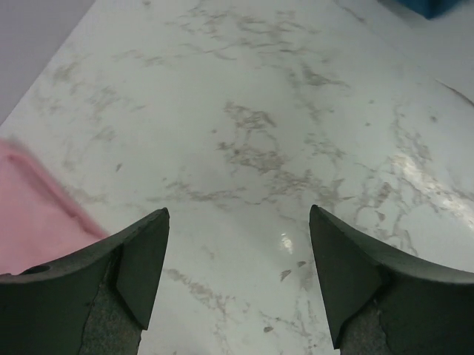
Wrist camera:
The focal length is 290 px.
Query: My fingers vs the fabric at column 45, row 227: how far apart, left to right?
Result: Left by 22.9 cm
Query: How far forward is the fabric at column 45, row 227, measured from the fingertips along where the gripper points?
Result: 9.2 cm
